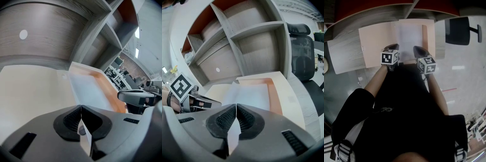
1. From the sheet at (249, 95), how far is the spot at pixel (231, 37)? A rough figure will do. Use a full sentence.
The distance from the sheet at (249, 95) to the spot at pixel (231, 37) is 0.29 m.
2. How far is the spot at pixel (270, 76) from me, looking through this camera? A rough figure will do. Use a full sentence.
The z-distance from the camera to the spot at pixel (270, 76) is 0.21 m.
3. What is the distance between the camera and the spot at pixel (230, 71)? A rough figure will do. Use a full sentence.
In camera coordinates, the spot at pixel (230, 71) has a depth of 0.44 m.
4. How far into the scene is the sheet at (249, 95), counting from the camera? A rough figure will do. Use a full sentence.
The distance between the lens and the sheet at (249, 95) is 0.23 m.
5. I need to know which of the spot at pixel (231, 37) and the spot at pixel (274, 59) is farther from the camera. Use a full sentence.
Checking the spot at pixel (231, 37) against the spot at pixel (274, 59), the farther from the camera turns out to be the spot at pixel (274, 59).
